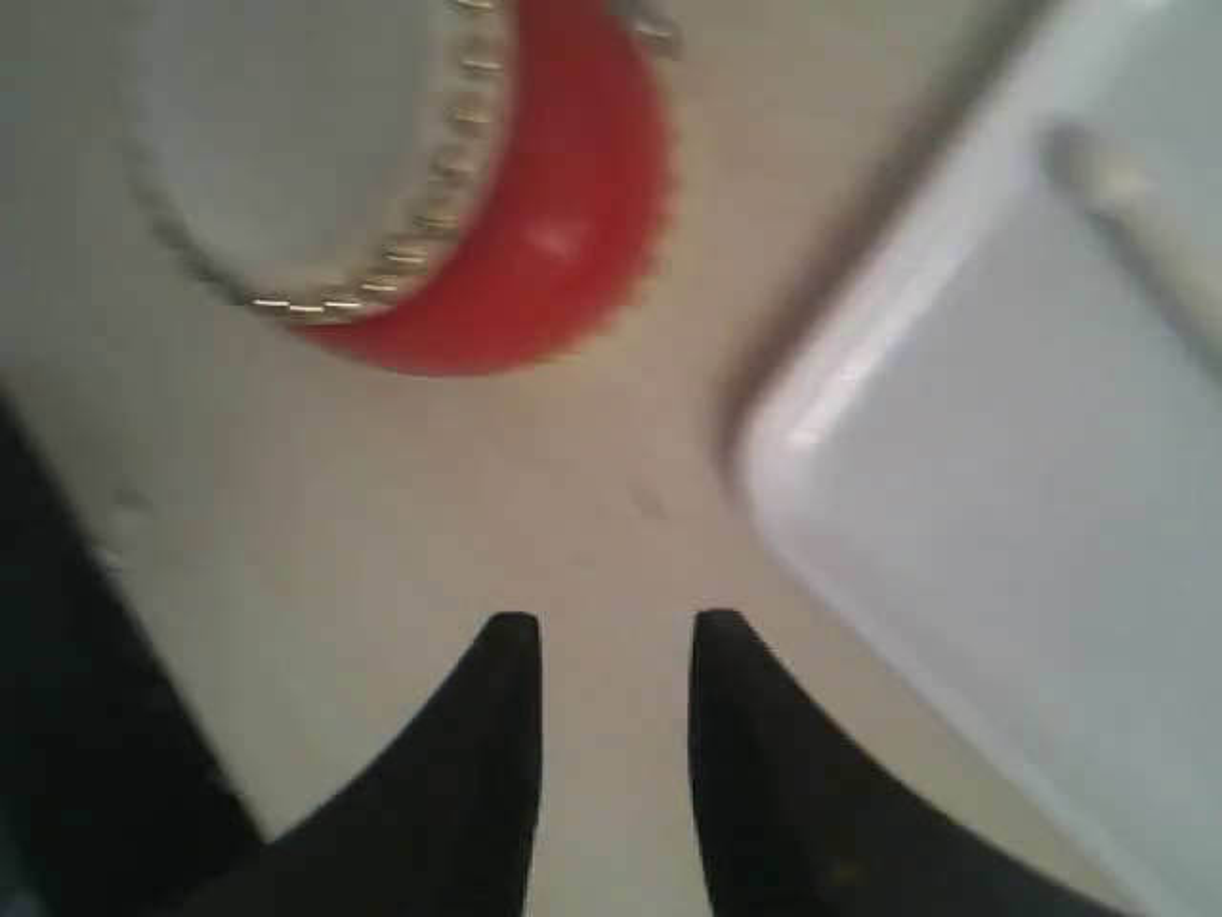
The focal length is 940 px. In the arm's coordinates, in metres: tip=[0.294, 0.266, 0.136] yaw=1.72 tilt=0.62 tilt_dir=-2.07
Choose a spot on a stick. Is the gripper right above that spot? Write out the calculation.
Stick: at (1148, 218)
Going straight down, the gripper lands at: (887, 553)
Offset right in the image ≈ 0.060 m
Offset up in the image ≈ 0.087 m
Image right, in the arm's axes = (cos(yaw), sin(yaw)) = (cos(1.72), sin(1.72)) = (-0.149, 0.989)
Image up, in the arm's axes = (-sin(yaw), cos(yaw)) = (-0.989, -0.149)
Move = offset right · image right + offset up · image up = 0.060 · (-0.149, 0.989) + 0.087 · (-0.989, -0.149) = (-0.095, 0.046) m
Target = tip + move = (0.294, 0.266) + (-0.095, 0.046) = (0.199, 0.312) m
Distance to move = √((-0.095)² + 0.046²) = 0.106 m
Lined up (within 0.02 m)? 0.106 ≥ 0.02, so no
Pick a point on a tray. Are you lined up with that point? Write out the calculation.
Tray: at (1011, 497)
Going straight down, the gripper lands at: (887, 553)
Offset right in the image ≈ 0.031 m
Offset up in the image ≈ 0.018 m
Image right, in the arm's axes = (cos(yaw), sin(yaw)) = (cos(1.72), sin(1.72)) = (-0.149, 0.989)
Image up, in the arm's axes = (-sin(yaw), cos(yaw)) = (-0.989, -0.149)
Move = offset right · image right + offset up · image up = 0.031 · (-0.149, 0.989) + 0.018 · (-0.989, -0.149) = (-0.022, 0.028) m
Target = tip + move = (0.294, 0.266) + (-0.022, 0.028) = (0.272, 0.294) m
Distance to move = √((-0.022)² + 0.028²) = 0.036 m
Lined up (within 0.02 m)? 0.036 ≥ 0.02, so no
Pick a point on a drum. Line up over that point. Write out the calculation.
Drum: at (447, 211)
Going straight down, the gripper lands at: (887, 553)
Offset right in the image ≈ -0.079 m
Offset up in the image ≈ 0.081 m
Image right, in the arm's axes = (cos(yaw), sin(yaw)) = (cos(1.72), sin(1.72)) = (-0.149, 0.989)
Image up, in the arm's axes = (-sin(yaw), cos(yaw)) = (-0.989, -0.149)
Move = offset right · image right + offset up · image up = -0.079 · (-0.149, 0.989) + 0.081 · (-0.989, -0.149) = (-0.068, -0.090) m
Target = tip + move = (0.294, 0.266) + (-0.068, -0.090) = (0.226, 0.176) m
Distance to move = √((-0.068)² + (-0.090)²) = 0.113 m
Already lined up (within 0.02 m)? 0.113 ≥ 0.02, so no
